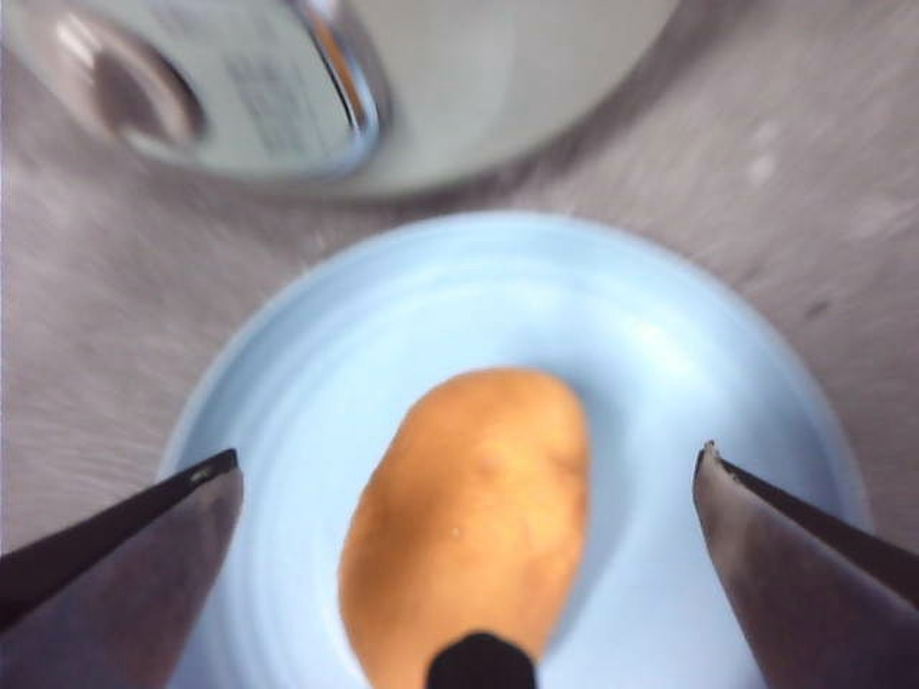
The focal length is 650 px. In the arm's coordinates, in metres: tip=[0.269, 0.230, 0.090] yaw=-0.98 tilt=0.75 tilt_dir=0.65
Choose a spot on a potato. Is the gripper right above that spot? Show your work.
Potato: at (474, 517)
Going straight down, the gripper lands at: (474, 484)
Offset right in the picture ≈ 0.000 m
Offset up in the picture ≈ -0.009 m
Picture right, in the arm's axes = (cos(yaw), sin(yaw)) = (cos(-0.98), sin(-0.98)) = (0.557, -0.830)
Picture up, in the arm's axes = (-sin(yaw), cos(yaw)) = (0.830, 0.557)
Move = offset right * picture right + offset up * picture up = 0.000 * (0.557, -0.830) + (-0.009) * (0.830, 0.557) = (-0.007, -0.005) m
New position = tip + move = (0.269, 0.230) + (-0.007, -0.005) = (0.262, 0.225) m
Distance to move = sqrt((-0.007)^2 + (-0.005)^2) = 0.009 m
Lined up (within 0.02 m)? 0.009 < 0.02, so yes
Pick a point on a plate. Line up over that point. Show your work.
Plate: at (675, 361)
Going straight down, the gripper lands at: (474, 484)
Offset right in the picture ≈ 0.063 m
Offset up in the picture ≈ 0.048 m
Picture right, in the arm's axes = (cos(yaw), sin(yaw)) = (cos(-0.98), sin(-0.98)) = (0.557, -0.830)
Picture up, in the arm's axes = (-sin(yaw), cos(yaw)) = (0.830, 0.557)
Move = offset right * picture right + offset up * picture up = 0.063 * (0.557, -0.830) + 0.048 * (0.830, 0.557) = (0.075, -0.026) m
New position = tip + move = (0.269, 0.230) + (0.075, -0.026) = (0.344, 0.204) m
Distance to move = sqrt(0.075^2 + (-0.026)^2) = 0.079 m
Lined up already (within 0.02 m)? 0.079 >= 0.02, so no
